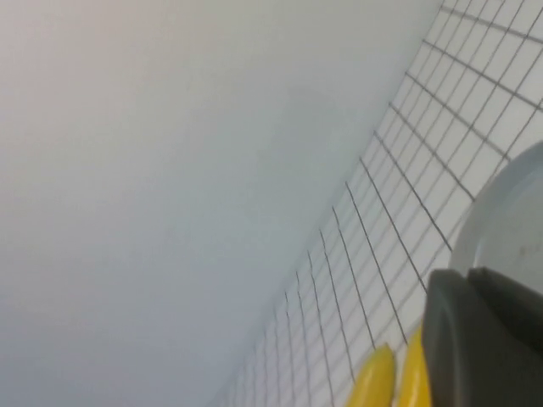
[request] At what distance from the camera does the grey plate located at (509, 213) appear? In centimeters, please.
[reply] Roughly 41.1cm
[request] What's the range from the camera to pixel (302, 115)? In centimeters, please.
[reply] Roughly 71.8cm
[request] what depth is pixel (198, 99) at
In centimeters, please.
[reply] Roughly 69.1cm
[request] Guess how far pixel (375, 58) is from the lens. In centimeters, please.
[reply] Roughly 69.3cm
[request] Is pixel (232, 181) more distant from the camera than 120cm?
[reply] No
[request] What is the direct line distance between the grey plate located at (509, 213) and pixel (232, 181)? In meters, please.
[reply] Roughly 0.425m
